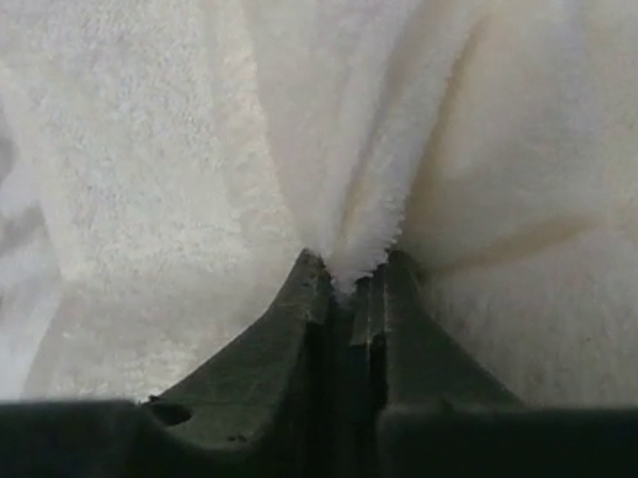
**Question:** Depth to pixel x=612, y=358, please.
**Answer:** 145mm

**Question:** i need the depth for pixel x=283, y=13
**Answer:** 153mm

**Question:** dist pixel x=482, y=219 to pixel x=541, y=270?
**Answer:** 15mm

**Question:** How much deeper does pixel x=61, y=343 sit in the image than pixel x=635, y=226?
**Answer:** 44mm

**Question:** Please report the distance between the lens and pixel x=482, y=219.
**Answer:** 149mm

